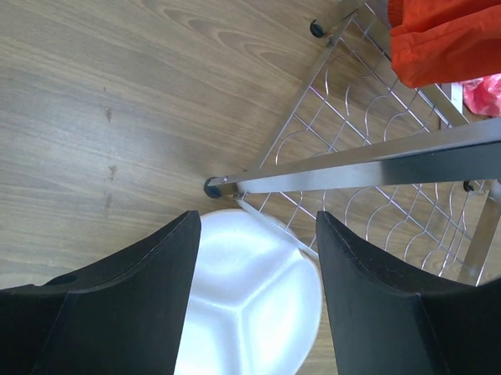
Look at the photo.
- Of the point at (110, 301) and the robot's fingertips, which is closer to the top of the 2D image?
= the robot's fingertips
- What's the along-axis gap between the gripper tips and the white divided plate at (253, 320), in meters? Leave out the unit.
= 0.029
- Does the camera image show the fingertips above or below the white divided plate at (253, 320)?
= above
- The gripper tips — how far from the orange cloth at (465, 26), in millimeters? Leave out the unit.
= 291
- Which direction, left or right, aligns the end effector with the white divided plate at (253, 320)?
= left
